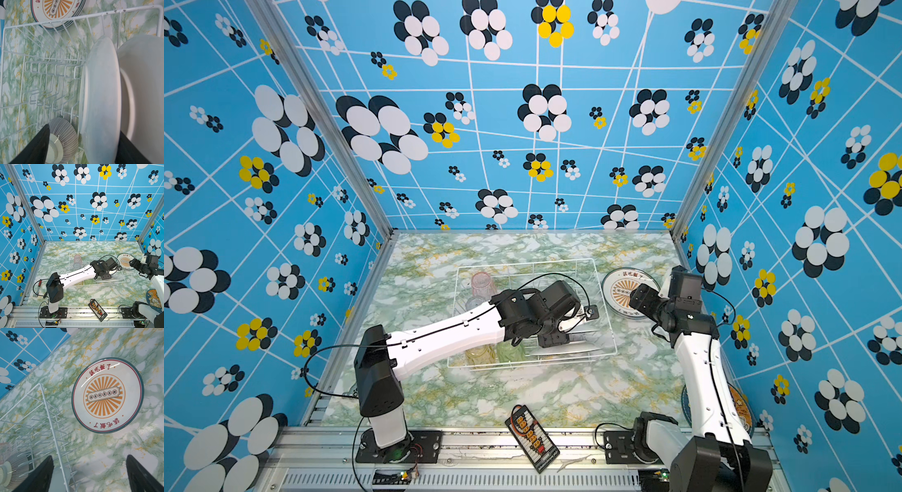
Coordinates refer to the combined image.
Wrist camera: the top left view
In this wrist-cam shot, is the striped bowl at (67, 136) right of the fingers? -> No
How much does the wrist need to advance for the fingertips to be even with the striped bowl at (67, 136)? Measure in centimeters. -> Estimated 8.2 cm.
